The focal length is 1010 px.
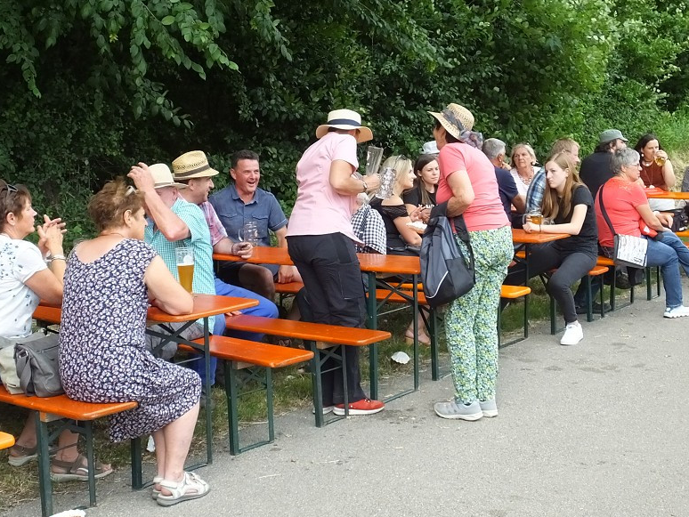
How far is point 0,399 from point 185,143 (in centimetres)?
792

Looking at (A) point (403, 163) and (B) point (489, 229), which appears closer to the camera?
(B) point (489, 229)

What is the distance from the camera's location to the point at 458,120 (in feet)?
17.9

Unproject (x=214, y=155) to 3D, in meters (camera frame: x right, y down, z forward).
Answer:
(-1.59, -1.26, 12.30)

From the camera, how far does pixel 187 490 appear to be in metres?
4.47

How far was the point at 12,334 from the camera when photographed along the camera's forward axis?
475cm

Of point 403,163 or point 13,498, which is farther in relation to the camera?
point 403,163

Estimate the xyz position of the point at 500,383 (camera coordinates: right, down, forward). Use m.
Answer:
(0.97, 0.78, 6.33)

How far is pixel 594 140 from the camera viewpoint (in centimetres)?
1823

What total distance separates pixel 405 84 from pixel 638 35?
777cm

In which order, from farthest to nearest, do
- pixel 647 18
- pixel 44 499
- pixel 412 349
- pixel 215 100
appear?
1. pixel 647 18
2. pixel 215 100
3. pixel 412 349
4. pixel 44 499

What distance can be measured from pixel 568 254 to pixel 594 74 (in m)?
7.06

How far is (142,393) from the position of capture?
436 centimetres

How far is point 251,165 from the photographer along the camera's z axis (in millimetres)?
7435

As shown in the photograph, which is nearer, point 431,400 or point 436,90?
point 431,400

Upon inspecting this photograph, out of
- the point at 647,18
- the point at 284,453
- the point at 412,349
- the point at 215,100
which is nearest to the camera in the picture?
the point at 284,453

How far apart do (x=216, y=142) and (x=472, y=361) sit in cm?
769

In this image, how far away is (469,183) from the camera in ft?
17.8

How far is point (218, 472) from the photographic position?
487cm

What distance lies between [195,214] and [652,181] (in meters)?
6.59

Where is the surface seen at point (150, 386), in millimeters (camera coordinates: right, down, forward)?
(-835, 552, 4377)

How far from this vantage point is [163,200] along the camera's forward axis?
6142 mm

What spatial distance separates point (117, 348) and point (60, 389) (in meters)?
0.38
